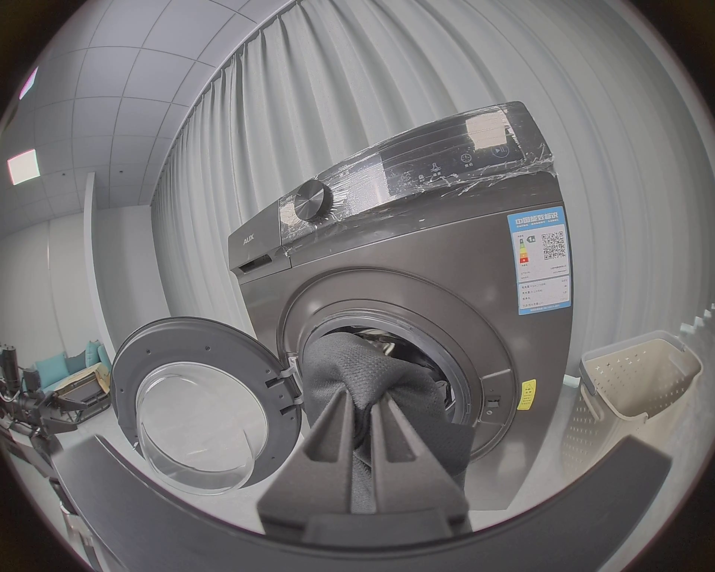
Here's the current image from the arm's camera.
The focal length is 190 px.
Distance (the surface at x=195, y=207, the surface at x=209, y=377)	189.8 cm.
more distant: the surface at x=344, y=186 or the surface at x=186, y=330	The surface at x=186, y=330.
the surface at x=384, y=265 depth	24.1 cm.
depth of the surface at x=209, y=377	30.1 cm.
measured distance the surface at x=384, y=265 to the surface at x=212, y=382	39.4 cm.
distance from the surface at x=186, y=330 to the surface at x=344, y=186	37.6 cm.
